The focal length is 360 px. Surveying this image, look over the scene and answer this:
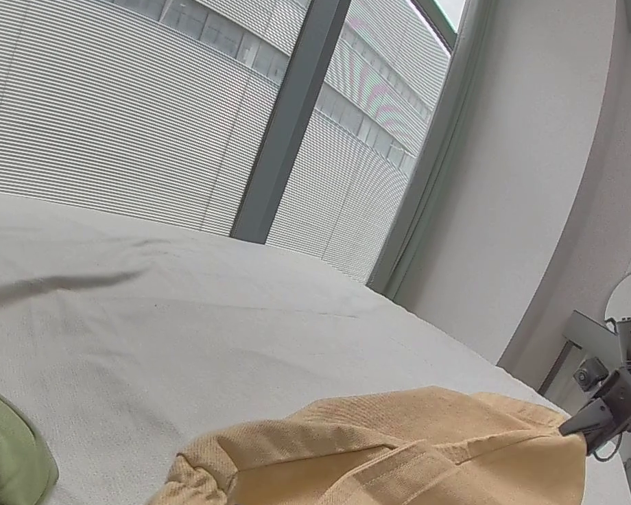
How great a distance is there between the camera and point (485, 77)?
7.203 feet

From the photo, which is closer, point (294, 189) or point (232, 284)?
point (232, 284)

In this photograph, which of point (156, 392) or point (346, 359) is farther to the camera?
point (346, 359)

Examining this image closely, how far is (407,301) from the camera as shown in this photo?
2.267 m

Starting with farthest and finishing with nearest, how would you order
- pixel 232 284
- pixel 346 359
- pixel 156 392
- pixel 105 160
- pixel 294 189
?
pixel 294 189
pixel 105 160
pixel 232 284
pixel 346 359
pixel 156 392

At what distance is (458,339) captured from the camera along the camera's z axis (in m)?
2.038

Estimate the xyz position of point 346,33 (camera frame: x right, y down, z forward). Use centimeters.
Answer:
(18.2, -100.2, 158.7)

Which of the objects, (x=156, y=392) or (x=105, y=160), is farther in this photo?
(x=105, y=160)

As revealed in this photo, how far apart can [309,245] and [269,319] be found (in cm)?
123.6

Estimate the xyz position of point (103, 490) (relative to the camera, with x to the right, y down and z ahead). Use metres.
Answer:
(-0.123, 0.144, 0.157)

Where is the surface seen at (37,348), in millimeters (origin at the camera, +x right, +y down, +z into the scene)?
(-246, 79, 245)

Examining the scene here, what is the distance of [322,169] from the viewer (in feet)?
5.665

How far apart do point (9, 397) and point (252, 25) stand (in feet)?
5.002

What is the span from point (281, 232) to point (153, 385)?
1398 millimetres

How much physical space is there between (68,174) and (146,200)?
30.3cm

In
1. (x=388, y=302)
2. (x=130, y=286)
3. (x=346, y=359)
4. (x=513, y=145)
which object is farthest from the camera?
(x=513, y=145)

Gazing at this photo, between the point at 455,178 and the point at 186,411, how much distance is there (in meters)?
2.266

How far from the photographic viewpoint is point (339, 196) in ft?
6.125

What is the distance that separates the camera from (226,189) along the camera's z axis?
1477 millimetres

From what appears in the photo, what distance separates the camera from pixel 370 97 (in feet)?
5.966

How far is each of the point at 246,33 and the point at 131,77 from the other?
0.510 metres

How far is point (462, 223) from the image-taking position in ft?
7.088

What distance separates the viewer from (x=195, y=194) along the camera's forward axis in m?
1.370
